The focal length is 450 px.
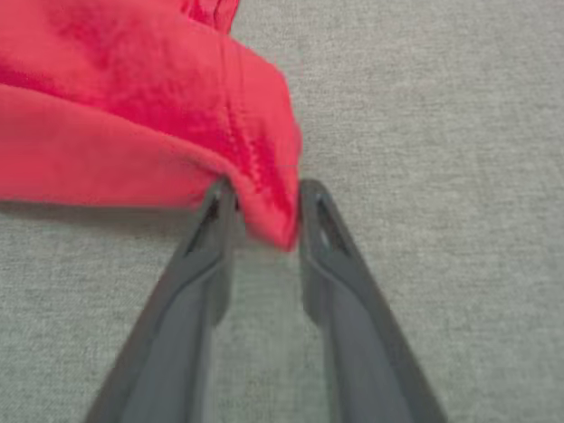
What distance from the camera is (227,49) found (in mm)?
124

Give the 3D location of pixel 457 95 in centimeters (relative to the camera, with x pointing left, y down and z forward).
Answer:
(-6.6, -4.4, 16.3)

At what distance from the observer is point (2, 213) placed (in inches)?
6.05

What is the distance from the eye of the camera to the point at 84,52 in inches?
5.73

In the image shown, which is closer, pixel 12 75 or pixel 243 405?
pixel 243 405

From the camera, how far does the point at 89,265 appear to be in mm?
145

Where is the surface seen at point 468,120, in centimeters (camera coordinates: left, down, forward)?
(-6.7, -3.3, 15.8)

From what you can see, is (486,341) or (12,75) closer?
(486,341)

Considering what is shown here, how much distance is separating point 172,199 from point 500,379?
103mm

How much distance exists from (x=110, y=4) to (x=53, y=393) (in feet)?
0.405

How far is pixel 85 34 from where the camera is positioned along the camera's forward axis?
146 mm

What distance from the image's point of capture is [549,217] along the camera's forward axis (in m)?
0.141

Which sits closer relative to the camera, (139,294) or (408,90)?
(139,294)

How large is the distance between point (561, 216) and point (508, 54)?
70mm

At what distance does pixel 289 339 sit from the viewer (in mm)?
132

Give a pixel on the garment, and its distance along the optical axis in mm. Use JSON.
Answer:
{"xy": [57, 45], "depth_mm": 151}

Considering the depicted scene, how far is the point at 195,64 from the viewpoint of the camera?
124 millimetres
